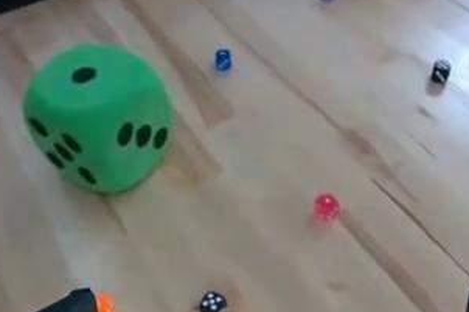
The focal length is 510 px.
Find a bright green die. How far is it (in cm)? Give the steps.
Location: (98, 107)
Opposite edges: (52, 60), (151, 169)
Span in pixels = sqrt((151 - 52)^2 + (169 - 60)^2) = 147 px
Real span ≈ 10.2 cm
Distance = focal length * real span / span in pixels = 510 * 10.2 / 147 = 35.4 cm
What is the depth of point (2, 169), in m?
0.41
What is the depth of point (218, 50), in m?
0.48
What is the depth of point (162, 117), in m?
0.38
